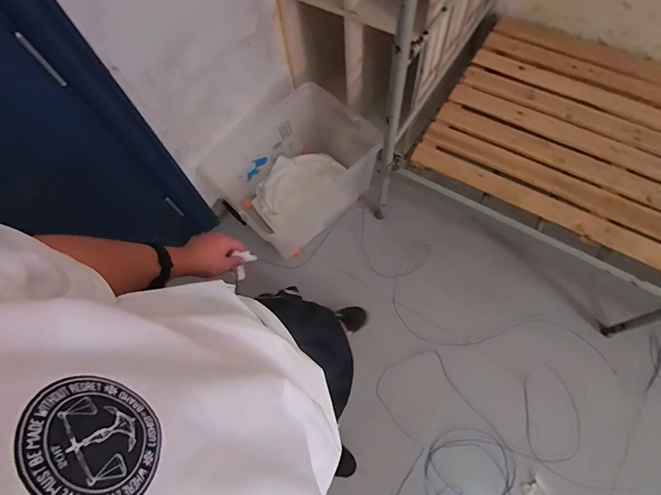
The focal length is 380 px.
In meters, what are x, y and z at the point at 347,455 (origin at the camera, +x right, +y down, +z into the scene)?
(0.063, 0.776, 1.421)

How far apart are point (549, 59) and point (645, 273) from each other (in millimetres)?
915

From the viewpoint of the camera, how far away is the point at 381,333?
151.7 cm

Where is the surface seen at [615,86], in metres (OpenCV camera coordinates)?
(1.102, -0.624, 1.495)

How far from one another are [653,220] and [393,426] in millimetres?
1108

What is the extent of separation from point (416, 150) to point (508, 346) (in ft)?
2.815

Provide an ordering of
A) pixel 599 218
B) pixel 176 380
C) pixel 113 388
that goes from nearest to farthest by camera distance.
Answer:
1. pixel 113 388
2. pixel 176 380
3. pixel 599 218

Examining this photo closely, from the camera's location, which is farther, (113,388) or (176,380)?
(176,380)

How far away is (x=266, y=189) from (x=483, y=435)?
1356 mm

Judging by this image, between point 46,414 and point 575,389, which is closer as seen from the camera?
point 46,414

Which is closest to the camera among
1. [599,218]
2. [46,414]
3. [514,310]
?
[46,414]

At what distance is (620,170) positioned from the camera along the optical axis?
1336mm

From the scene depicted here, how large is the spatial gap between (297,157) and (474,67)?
84.4cm

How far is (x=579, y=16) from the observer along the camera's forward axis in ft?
5.125

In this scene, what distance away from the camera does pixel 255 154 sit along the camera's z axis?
5.548 feet

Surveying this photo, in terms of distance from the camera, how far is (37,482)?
0.138 m

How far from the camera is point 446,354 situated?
5.166 ft

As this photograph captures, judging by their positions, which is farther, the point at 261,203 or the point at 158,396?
the point at 261,203

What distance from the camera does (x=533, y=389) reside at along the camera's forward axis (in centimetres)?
146.2

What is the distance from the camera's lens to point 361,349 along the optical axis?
4.981 ft

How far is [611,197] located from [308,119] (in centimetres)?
119.4

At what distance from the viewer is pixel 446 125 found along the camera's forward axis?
1451 mm

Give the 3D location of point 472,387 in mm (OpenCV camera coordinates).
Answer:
(556, 548, 1506)
